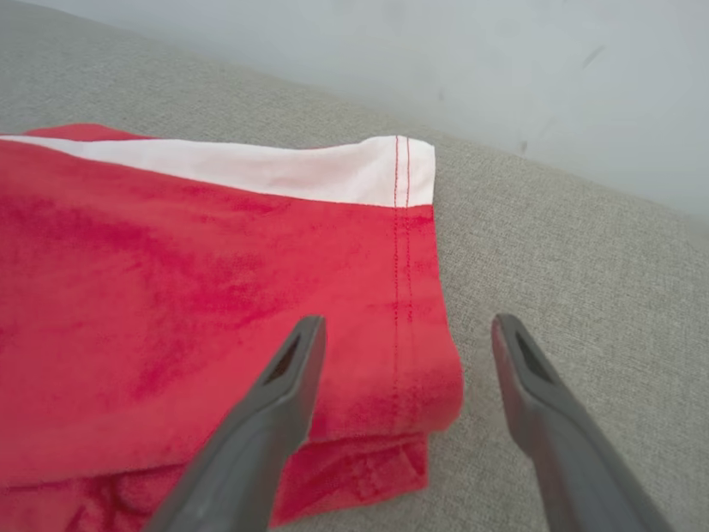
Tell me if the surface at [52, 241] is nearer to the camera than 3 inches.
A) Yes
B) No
B) No
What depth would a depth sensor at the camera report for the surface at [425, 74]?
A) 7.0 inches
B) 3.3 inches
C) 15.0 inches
C) 15.0 inches
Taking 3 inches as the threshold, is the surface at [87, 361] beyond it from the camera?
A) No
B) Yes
B) Yes
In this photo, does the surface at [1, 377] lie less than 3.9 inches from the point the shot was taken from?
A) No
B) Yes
A) No
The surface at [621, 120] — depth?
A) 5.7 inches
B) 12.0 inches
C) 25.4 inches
B) 12.0 inches
